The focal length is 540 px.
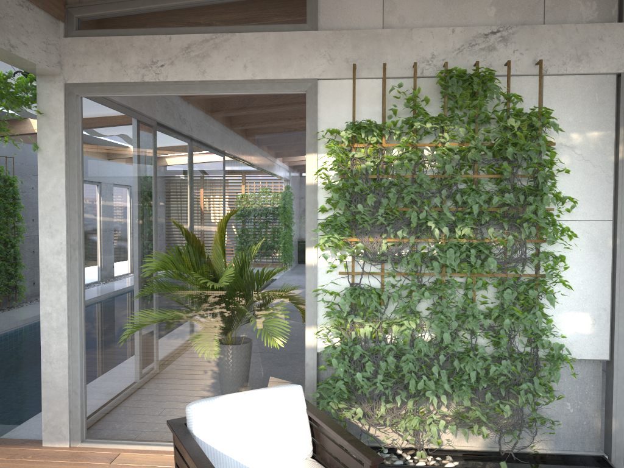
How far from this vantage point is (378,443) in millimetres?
3655

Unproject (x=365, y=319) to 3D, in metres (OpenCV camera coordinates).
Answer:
(0.35, 0.55, 3.53)

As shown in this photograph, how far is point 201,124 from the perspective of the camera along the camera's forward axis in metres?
3.85

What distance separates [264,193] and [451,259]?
1.37 meters

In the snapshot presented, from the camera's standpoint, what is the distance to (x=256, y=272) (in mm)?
3855

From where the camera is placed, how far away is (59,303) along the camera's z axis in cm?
394

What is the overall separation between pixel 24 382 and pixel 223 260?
3373 millimetres

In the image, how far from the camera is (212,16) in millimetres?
3815

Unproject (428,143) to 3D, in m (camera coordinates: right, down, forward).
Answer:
(0.77, -0.60, 3.55)

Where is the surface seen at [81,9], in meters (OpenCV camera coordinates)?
(-1.64, -1.60, 3.85)

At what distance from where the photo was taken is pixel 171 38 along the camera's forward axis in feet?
12.4

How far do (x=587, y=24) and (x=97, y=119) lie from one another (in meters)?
3.42

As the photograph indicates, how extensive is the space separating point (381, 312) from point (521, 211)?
1.13 m

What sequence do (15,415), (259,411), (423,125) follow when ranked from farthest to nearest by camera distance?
(15,415), (423,125), (259,411)

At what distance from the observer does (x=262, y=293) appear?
152 inches

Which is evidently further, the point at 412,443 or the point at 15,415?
the point at 15,415

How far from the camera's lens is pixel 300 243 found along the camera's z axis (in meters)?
3.82

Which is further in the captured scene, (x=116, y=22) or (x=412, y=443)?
(x=116, y=22)

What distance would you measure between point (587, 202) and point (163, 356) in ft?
10.3

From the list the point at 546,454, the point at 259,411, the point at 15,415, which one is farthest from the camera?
the point at 15,415

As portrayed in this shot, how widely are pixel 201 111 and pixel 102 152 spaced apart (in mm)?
794

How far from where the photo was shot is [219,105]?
3832mm
